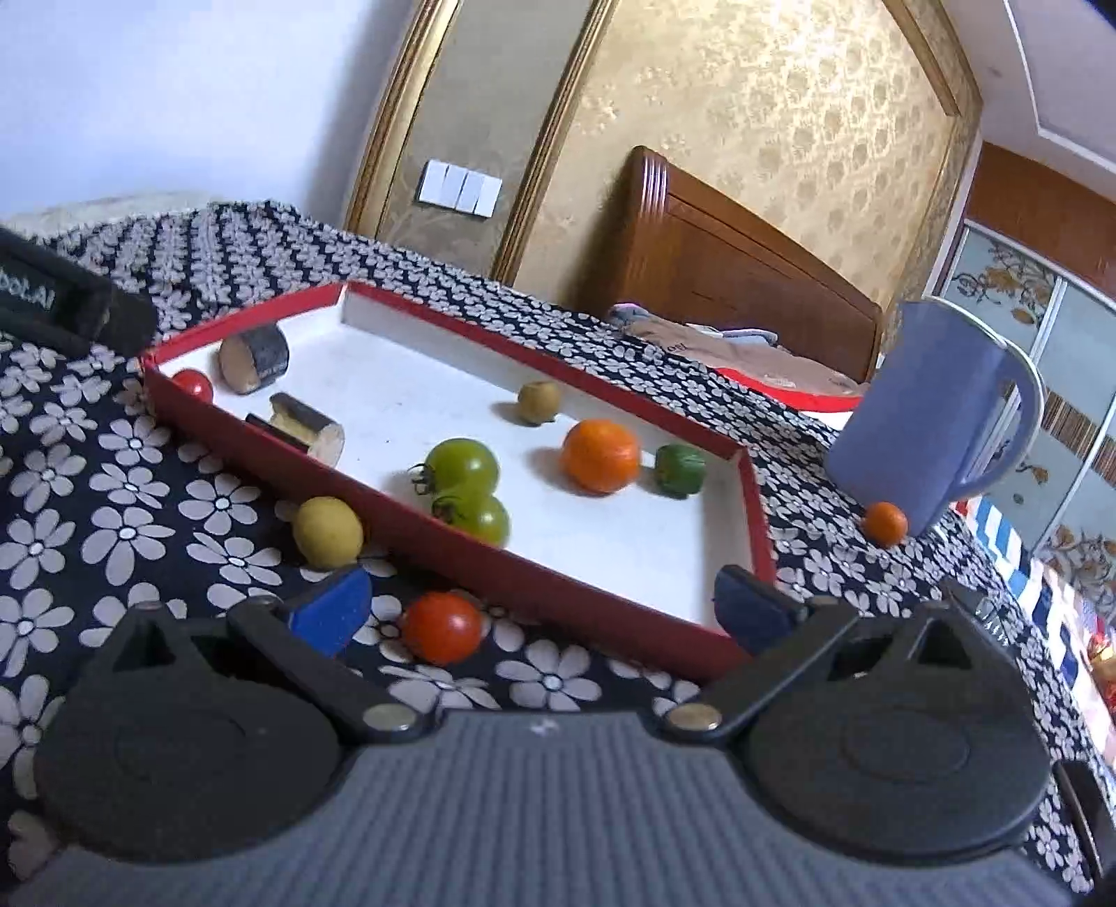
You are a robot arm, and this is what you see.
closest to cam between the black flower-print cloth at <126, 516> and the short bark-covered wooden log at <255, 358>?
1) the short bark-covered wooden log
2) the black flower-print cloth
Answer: 2
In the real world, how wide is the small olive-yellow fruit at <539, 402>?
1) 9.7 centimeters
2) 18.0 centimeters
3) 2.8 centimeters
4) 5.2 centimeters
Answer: 3
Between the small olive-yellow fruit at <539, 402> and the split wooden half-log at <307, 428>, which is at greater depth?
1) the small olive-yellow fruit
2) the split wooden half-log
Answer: 1
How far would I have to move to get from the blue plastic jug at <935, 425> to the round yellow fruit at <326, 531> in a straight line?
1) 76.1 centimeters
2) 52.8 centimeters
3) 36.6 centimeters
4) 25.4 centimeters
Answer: 2
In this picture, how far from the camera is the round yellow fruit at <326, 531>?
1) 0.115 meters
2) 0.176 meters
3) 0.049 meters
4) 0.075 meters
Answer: 2
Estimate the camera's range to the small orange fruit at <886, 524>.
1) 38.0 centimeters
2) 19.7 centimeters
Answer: 1
